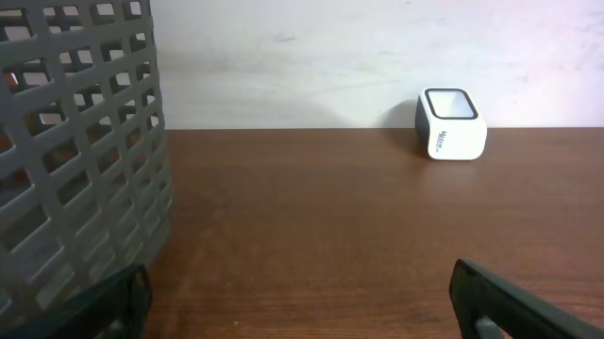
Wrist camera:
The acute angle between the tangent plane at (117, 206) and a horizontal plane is 83°.
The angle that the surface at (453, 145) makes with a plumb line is 5°.
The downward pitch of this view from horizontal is 31°.
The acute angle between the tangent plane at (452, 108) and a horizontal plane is 18°.
